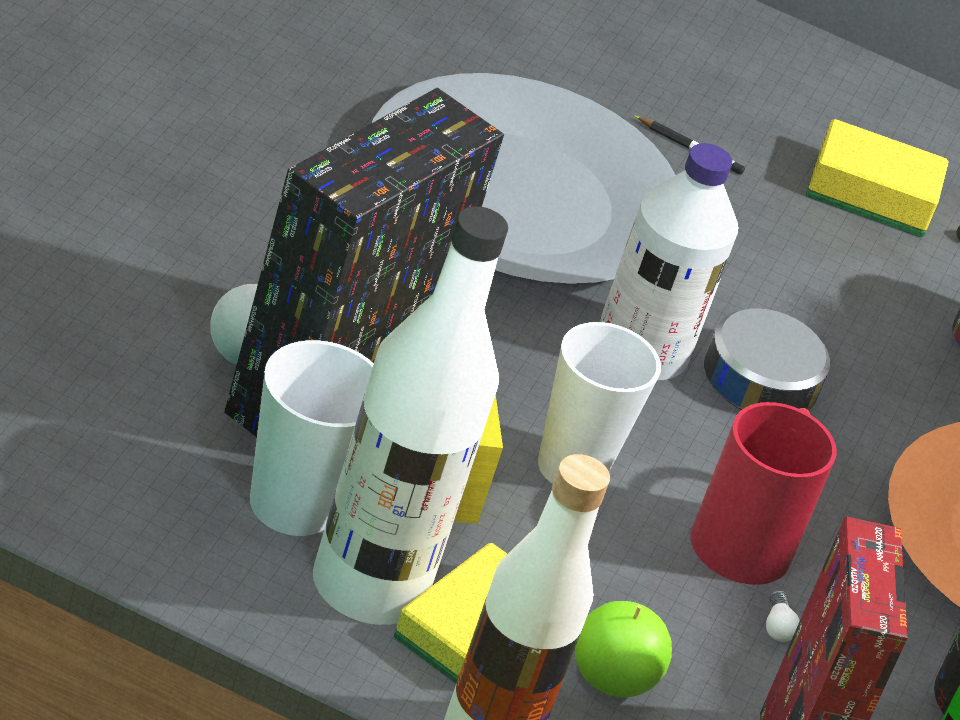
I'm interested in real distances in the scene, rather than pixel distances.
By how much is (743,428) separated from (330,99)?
47.9cm

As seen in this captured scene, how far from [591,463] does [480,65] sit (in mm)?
734

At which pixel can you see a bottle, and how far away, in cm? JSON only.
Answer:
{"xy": [535, 606], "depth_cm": 199.0}

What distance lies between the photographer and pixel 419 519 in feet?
6.88

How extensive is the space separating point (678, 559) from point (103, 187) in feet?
1.62

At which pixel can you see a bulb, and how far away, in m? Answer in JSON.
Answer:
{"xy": [781, 618], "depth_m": 2.220}

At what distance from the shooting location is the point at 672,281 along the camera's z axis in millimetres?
2343

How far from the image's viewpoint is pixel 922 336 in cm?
251.5

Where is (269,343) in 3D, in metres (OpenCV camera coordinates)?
(-0.136, -0.011, 2.212)

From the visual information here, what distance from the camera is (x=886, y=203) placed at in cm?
259.5

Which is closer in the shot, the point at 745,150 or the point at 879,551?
the point at 879,551

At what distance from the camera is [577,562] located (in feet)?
6.51

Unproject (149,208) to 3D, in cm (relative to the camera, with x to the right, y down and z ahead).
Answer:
(-23.3, -10.7, 240.9)

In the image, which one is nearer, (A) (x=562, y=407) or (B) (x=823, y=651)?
(B) (x=823, y=651)

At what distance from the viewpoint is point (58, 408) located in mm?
2233

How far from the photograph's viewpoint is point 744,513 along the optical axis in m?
2.23

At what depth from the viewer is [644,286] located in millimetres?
2354

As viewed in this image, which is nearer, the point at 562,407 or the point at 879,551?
the point at 879,551

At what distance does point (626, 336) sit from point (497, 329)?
6.14 inches
